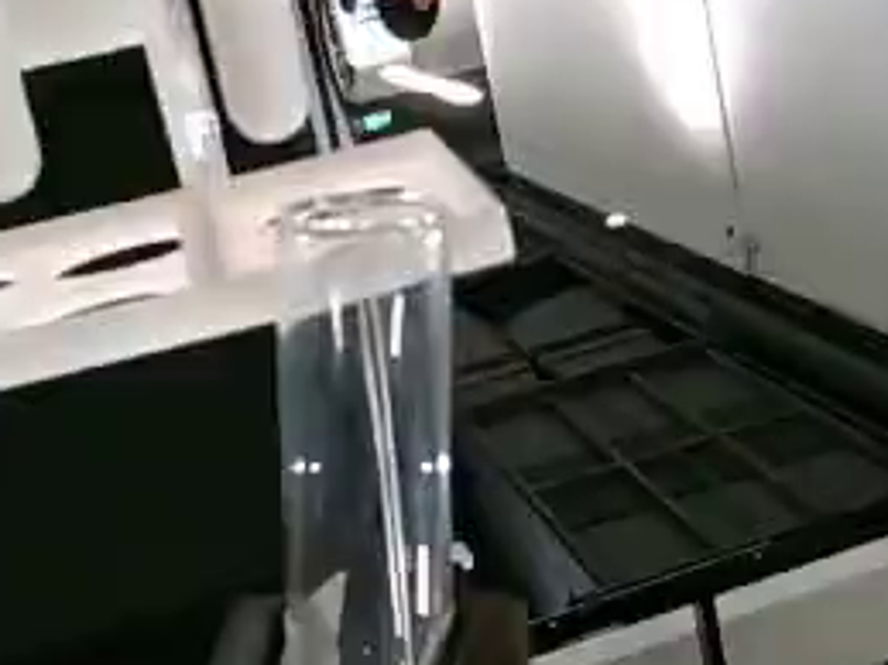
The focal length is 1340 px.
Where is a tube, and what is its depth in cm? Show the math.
Pixel: (365, 320)
Edge pixels: (289, 615), (447, 615)
Apparent size = 447 - 289 = 158 px
Real size ~ 1.6 cm
Depth = focal length * real size / apparent size = 1340 * 1.6 / 158 = 13.6 cm
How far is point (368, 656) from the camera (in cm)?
13.7
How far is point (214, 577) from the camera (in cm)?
144.1
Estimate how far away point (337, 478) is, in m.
0.137
